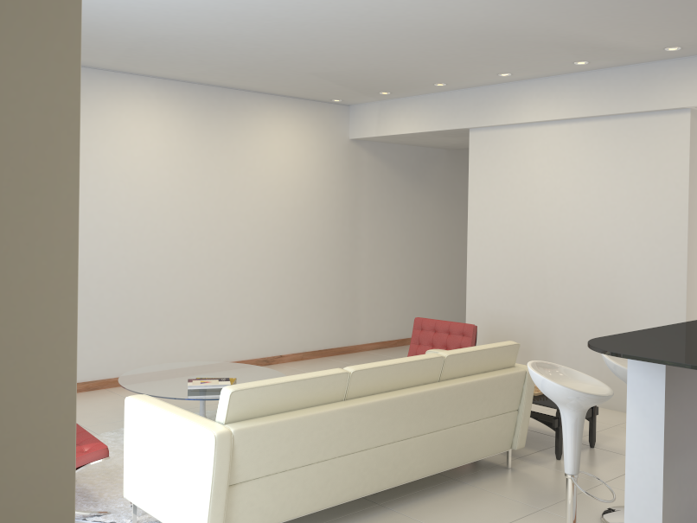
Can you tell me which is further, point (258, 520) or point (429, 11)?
point (429, 11)

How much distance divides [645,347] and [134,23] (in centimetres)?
434

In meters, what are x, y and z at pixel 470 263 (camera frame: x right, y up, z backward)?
(1.35, -0.02, -8.40)

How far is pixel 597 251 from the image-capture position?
722 cm

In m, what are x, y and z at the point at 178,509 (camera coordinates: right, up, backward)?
(-0.86, -1.25, -3.97)

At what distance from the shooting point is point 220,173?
8553 millimetres

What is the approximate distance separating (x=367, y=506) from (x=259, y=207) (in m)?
4.81

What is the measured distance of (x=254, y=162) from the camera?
8844 millimetres

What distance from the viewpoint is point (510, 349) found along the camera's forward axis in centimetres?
526

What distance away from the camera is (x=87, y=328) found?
25.2ft

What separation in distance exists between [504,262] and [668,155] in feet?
6.77

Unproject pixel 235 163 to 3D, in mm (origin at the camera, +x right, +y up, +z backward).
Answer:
(-1276, 1108, -8673)

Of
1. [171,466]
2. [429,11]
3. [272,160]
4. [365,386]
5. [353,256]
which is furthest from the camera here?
[353,256]

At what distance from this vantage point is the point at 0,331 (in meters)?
1.56

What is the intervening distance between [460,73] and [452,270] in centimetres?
431

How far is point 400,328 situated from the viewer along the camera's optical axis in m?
10.6

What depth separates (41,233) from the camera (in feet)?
5.24

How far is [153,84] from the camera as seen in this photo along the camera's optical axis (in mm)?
7971

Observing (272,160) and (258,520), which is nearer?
(258,520)

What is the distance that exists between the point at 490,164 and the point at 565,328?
1.92 meters

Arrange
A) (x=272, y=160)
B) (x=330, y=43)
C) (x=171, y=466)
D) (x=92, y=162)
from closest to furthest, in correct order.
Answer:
1. (x=171, y=466)
2. (x=330, y=43)
3. (x=92, y=162)
4. (x=272, y=160)

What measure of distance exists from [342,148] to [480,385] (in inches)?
209

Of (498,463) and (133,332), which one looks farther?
(133,332)
